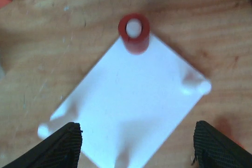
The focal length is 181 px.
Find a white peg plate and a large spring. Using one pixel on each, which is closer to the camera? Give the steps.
White peg plate: at (129, 111), depth ≈ 21.2 cm
Large spring: at (134, 34), depth ≈ 16.2 cm
Compare the depths: 16.2 < 21.2
Answer: large spring
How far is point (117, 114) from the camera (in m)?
0.21
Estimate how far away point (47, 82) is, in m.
0.23
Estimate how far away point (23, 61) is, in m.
0.24
